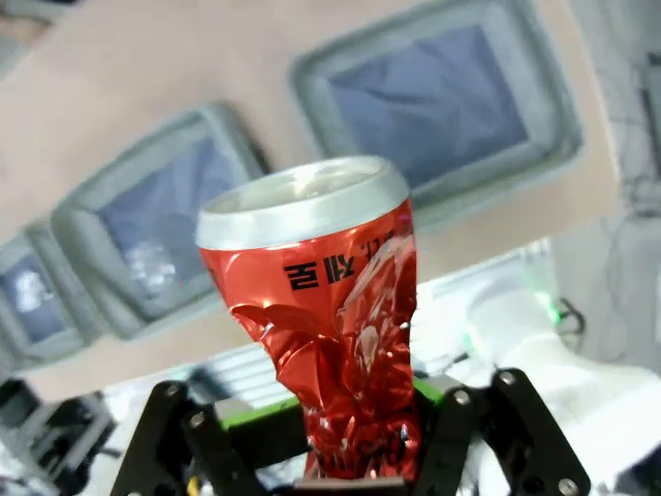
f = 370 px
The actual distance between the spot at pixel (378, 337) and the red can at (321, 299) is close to 0.02 m.
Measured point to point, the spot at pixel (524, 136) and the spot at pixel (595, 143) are 0.12 m apart.
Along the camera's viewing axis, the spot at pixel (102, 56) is 0.41 m out.
